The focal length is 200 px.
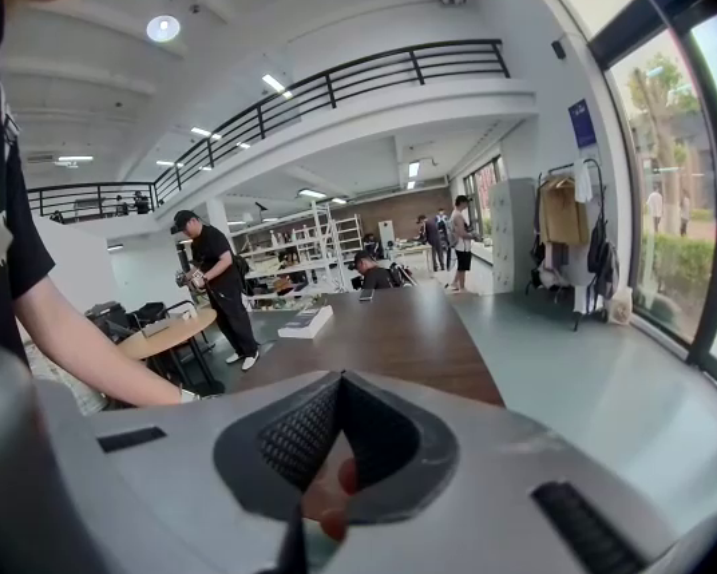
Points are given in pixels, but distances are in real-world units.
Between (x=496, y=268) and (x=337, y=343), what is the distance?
363.5 cm

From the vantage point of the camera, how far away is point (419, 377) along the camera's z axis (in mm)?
544

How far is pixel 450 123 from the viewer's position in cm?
204.4

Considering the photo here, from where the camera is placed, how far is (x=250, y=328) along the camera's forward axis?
6.753 feet

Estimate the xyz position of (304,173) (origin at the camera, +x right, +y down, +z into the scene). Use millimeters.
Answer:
(-1038, -2231, 3522)

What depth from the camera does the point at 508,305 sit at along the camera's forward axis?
2.478 meters

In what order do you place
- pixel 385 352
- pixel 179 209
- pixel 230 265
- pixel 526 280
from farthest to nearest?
pixel 179 209, pixel 526 280, pixel 230 265, pixel 385 352

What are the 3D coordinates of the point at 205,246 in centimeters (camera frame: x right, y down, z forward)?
(-148.3, -38.1, 162.5)

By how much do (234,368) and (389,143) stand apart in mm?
4220

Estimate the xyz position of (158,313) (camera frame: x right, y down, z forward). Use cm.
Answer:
(-266.3, 39.9, 198.0)

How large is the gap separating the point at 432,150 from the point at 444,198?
1.706m

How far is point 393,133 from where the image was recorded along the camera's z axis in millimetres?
2217

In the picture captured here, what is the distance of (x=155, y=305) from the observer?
86.09 inches

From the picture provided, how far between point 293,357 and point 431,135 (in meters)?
4.024

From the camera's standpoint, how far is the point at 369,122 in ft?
6.957

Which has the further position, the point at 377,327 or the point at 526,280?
the point at 526,280

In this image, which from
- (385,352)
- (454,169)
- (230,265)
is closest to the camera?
(385,352)

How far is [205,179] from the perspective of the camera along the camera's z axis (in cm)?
274.1

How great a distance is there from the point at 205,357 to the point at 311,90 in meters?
4.183

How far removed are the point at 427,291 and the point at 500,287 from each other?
2.904 metres

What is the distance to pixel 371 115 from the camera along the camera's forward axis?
6.839ft

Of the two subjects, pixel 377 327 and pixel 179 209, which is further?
pixel 179 209

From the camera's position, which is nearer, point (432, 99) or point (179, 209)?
point (432, 99)
